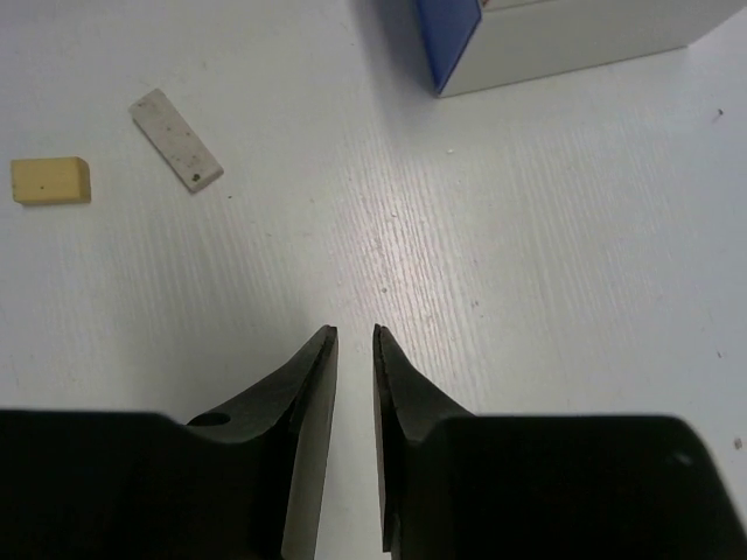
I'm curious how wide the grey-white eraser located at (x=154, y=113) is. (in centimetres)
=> 2.1 cm
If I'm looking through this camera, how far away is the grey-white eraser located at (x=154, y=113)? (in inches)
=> 9.6 in
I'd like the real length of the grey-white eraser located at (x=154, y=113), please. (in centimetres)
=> 5.7 cm
